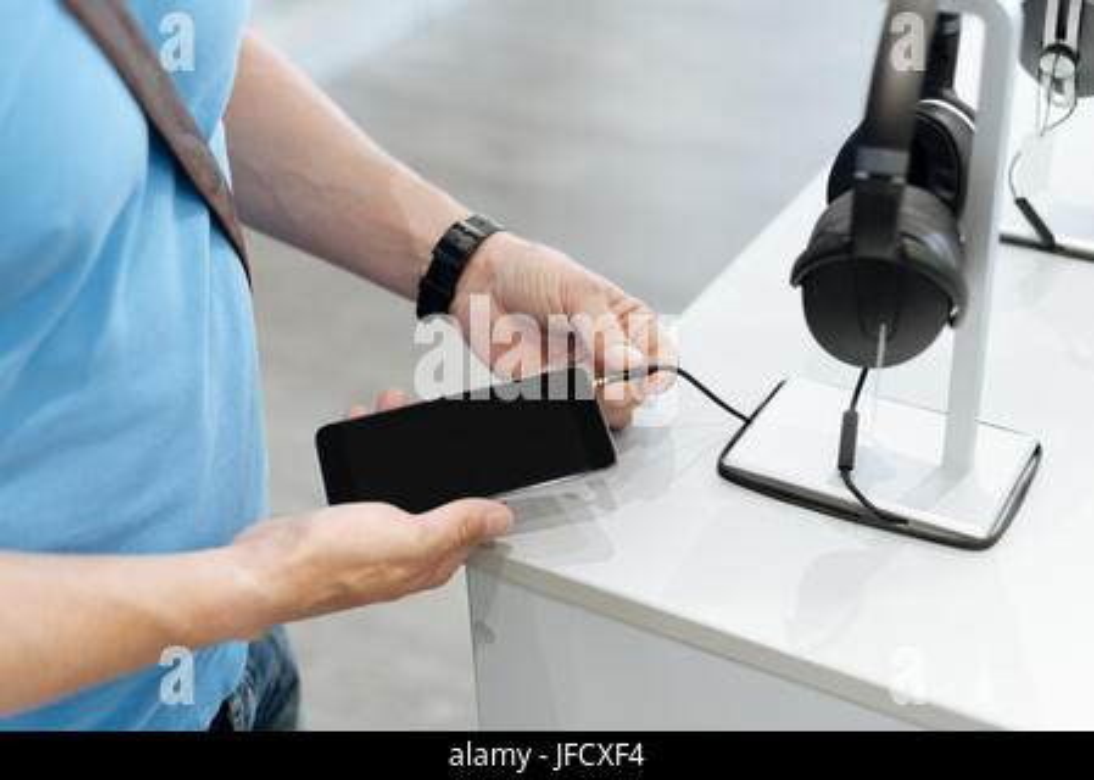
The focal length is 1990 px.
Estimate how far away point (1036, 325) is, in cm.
105.6
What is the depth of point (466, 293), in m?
1.059
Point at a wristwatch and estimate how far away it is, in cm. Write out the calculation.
Pixel: (451, 264)
Edges: (420, 318), (483, 215)
Apparent size = √((483 - 420)² + (318 - 215)²) = 121 px
Actual size ≈ 6.4 cm
Depth = focal length × actual size / apparent size = 1990 × 6.4 / 121 = 105.3 cm
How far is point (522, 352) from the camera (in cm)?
104.2
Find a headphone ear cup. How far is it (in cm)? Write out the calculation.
Pixel: (883, 283)
Edges: (810, 325), (958, 237)
Apparent size = √((958 - 810)² + (325 - 237)²) = 172 px
Actual size ≈ 7.5 cm
Depth = focal length × actual size / apparent size = 1990 × 7.5 / 172 = 86.8 cm
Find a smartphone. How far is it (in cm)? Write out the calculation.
Pixel: (469, 444)
Edges: (322, 469), (605, 420)
Apparent size = √((605 - 322)² + (469 - 420)²) = 287 px
Actual size ≈ 13.8 cm
Depth = focal length × actual size / apparent size = 1990 × 13.8 / 287 = 95.7 cm
